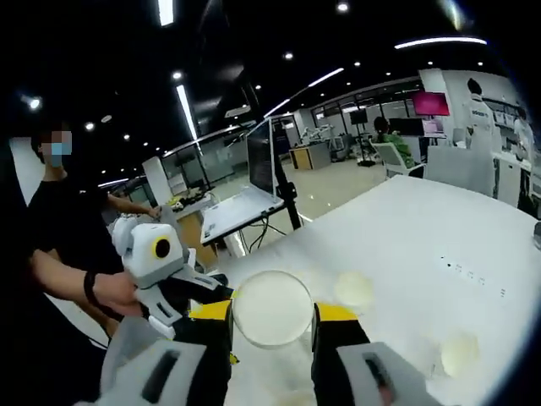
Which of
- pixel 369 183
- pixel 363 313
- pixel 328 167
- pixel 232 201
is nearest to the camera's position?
pixel 363 313

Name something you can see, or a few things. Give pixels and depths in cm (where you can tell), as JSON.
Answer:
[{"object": "stand", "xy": [245, 203], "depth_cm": 62.9}, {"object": "person", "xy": [59, 254]}]

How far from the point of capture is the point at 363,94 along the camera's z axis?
371.6 centimetres

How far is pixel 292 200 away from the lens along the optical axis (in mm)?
681

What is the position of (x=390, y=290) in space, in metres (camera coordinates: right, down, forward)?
(0.254, 0.158, 0.293)

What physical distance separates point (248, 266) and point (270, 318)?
1.544 feet

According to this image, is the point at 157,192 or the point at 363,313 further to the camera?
the point at 157,192

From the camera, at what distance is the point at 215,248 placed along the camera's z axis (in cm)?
215.2

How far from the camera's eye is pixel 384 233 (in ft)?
1.539

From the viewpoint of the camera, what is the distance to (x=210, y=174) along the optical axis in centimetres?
535.1

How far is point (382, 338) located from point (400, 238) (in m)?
0.317

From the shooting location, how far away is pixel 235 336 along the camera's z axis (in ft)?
1.032

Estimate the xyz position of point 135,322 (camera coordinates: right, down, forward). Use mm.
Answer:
(-277, 217, 233)

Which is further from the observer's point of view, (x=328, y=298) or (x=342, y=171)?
(x=342, y=171)

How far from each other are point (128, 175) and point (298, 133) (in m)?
5.875

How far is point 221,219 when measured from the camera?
1.899 ft

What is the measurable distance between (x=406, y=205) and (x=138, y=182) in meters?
6.400

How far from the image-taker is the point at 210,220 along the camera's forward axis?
609 mm
